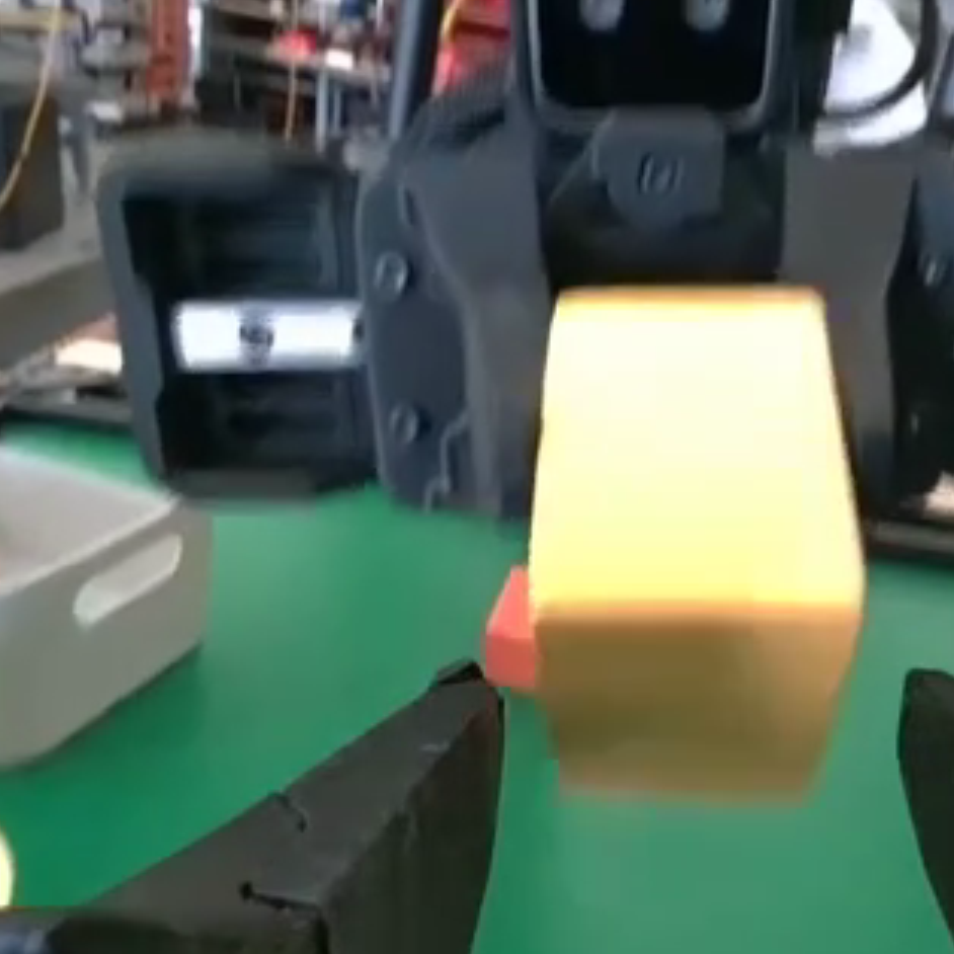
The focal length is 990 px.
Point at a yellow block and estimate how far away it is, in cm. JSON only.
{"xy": [691, 557], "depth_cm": 10.0}
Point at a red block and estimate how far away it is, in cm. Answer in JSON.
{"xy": [508, 624], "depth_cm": 45.3}
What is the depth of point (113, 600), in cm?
38.6
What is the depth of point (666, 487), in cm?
10.6
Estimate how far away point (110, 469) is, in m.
0.579
